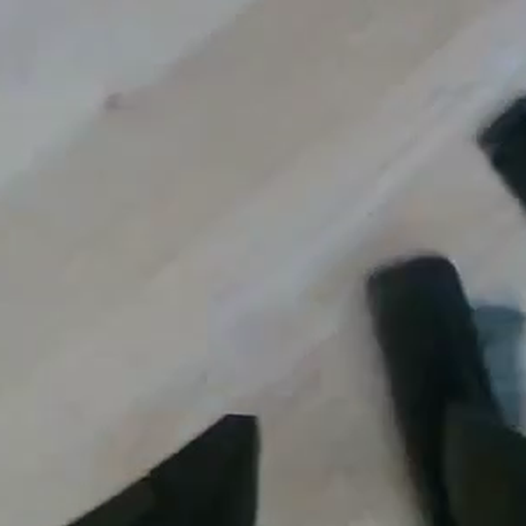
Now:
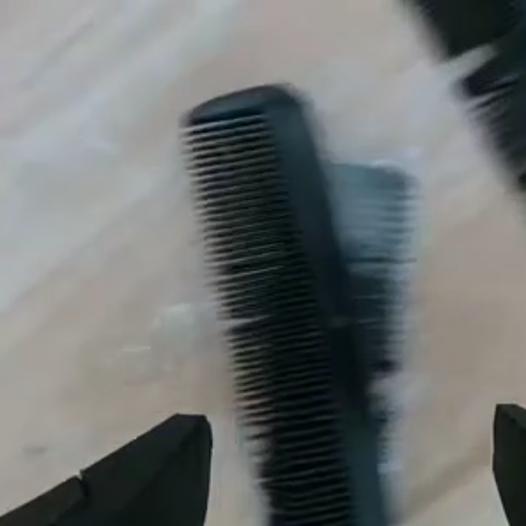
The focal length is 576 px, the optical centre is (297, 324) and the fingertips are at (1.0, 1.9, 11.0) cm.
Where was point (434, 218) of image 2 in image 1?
out of view
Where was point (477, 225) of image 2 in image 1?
out of view
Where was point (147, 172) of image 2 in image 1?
[332, 319]
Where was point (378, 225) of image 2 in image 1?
[506, 349]
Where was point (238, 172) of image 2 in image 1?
[403, 312]
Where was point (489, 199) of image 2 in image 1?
out of view
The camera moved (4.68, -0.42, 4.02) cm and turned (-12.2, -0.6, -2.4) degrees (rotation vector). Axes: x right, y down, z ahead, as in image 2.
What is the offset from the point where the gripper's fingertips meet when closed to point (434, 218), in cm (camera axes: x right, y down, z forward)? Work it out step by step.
Match in image 1: out of view, so can't triangulate
Estimated depth ≈ 13.1 cm
Right of the camera = (x - centre x) · depth / focal length = (434 - 297) · 13.1 / 576 = 3.1 cm
Down from the camera = (y - centre y) · depth / focal length = (218 - 324) · 13.1 / 576 = -2.4 cm
From the fingertips = (right, down, depth) - fingertips = (3.1, -2.4, 13.1) - (1.0, 1.9, 11.0) = (2.1, -4.3, 2.1) cm
Would closing now pinch that exact spot? no
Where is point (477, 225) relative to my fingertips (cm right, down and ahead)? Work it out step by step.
Match in image 1: out of view, so can't triangulate
Estimated depth ≈ 13.2 cm
Right of the camera = (x - centre x) · depth / focal length = (477 - 297) · 13.2 / 576 = 4.1 cm
Down from the camera = (y - centre y) · depth / focal length = (225 - 324) · 13.2 / 576 = -2.3 cm
From the fingertips = (right, down, depth) - fingertips = (4.1, -2.3, 13.2) - (1.0, 1.9, 11.0) = (3.1, -4.2, 2.2) cm
Would closing now pinch that exact spot? no
